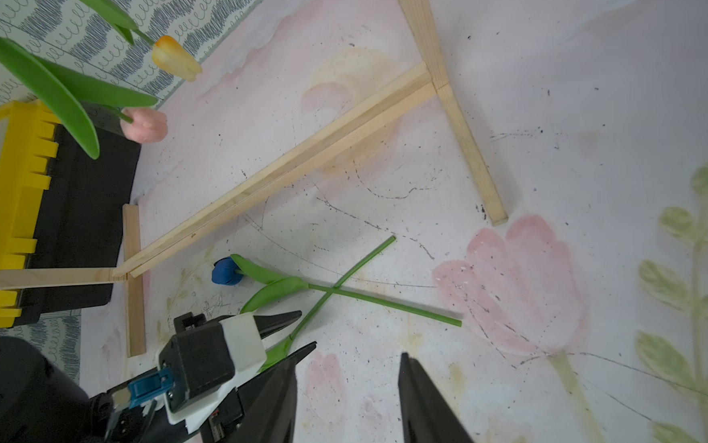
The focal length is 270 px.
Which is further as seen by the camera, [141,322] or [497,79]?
[141,322]

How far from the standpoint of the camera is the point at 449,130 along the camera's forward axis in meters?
0.26

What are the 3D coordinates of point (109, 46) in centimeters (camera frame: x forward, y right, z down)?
(45.9, -43.3, -28.8)

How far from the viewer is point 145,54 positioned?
490 millimetres

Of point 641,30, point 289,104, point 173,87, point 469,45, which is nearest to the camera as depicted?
point 641,30

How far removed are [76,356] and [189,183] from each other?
525 mm

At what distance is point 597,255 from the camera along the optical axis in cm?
20.3

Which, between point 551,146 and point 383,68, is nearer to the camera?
point 551,146

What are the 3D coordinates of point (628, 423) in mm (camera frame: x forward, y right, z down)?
(185, 181, 124)

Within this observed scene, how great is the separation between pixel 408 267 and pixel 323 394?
160 millimetres

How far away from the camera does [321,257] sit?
1.034 ft

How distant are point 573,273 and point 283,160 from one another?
28.0cm

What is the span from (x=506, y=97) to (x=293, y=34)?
303 millimetres

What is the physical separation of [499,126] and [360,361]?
247 millimetres

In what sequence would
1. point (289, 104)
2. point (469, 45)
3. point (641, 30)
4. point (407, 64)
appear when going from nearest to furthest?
1. point (641, 30)
2. point (469, 45)
3. point (407, 64)
4. point (289, 104)

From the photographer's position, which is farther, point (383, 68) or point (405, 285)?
point (383, 68)

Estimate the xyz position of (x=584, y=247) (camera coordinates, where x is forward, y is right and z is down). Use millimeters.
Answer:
(207, 171, 18)

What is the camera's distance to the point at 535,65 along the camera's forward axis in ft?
0.78

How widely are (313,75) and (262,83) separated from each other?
0.10 meters

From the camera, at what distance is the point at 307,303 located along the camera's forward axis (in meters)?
0.32

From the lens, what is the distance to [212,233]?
16.33 inches

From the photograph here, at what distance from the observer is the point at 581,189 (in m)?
0.21

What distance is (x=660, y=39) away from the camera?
0.20 m
